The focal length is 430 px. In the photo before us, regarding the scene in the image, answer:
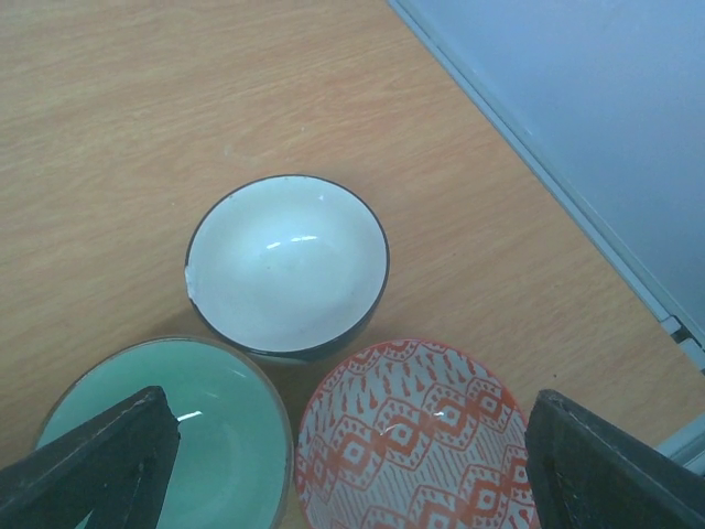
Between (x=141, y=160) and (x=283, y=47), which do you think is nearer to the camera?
(x=141, y=160)

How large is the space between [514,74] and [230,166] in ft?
0.886

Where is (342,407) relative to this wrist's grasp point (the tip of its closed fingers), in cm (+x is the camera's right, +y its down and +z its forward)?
(-0.5, 4.5, 13.8)

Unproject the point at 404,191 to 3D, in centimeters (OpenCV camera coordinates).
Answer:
(4.4, -5.6, 34.5)

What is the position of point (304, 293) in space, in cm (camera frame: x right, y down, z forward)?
(-2.9, 2.1, 27.9)

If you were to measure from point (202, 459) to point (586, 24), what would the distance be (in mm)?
390

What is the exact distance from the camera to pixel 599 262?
324 millimetres

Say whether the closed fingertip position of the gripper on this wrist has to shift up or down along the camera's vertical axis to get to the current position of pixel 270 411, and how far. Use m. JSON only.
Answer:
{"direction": "down", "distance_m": 0.038}

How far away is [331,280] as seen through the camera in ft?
0.922

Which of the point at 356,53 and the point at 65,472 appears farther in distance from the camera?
the point at 356,53

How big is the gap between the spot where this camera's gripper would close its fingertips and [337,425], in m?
0.148

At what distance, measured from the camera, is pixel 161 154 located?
0.350 meters

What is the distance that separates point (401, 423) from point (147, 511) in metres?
0.178

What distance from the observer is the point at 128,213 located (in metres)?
0.323

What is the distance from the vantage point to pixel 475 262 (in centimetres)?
31.9

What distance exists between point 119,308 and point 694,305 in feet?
1.359

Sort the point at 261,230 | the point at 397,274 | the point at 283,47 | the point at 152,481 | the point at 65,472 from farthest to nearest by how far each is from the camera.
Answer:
the point at 283,47, the point at 397,274, the point at 261,230, the point at 152,481, the point at 65,472

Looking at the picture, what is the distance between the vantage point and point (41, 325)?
0.925 ft

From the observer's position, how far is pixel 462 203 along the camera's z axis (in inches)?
13.48

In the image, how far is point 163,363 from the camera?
8.73 inches

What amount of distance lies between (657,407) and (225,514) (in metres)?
0.271

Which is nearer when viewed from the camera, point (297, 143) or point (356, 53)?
point (297, 143)

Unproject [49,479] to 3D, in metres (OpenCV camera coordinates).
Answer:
(-0.041, 0.030, 0.058)

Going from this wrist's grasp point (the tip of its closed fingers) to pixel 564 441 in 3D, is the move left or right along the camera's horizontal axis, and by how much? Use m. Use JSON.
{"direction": "right", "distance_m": 0.039}

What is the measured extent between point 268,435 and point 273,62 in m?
0.337

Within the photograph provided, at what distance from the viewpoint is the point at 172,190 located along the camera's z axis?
0.335m

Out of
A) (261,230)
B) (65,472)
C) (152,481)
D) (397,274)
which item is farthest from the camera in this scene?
(397,274)
